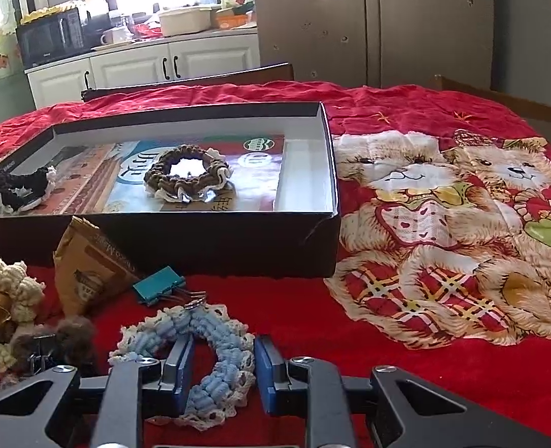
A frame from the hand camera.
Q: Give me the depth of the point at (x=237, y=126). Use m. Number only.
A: 0.384
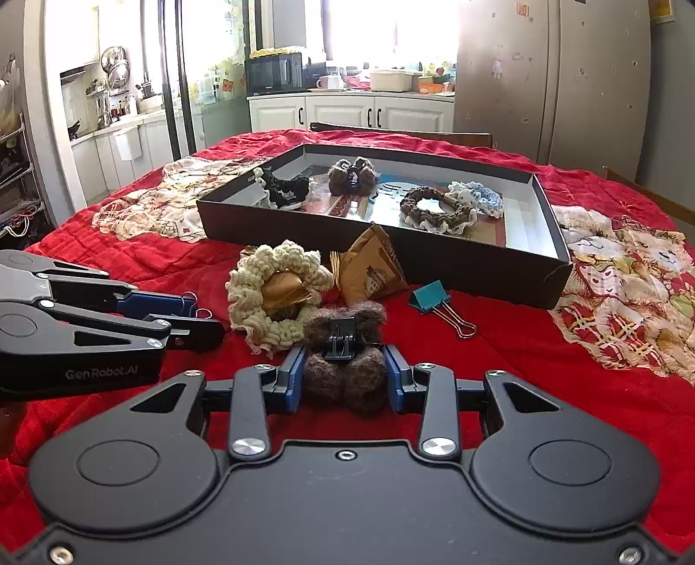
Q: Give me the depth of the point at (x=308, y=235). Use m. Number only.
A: 0.252
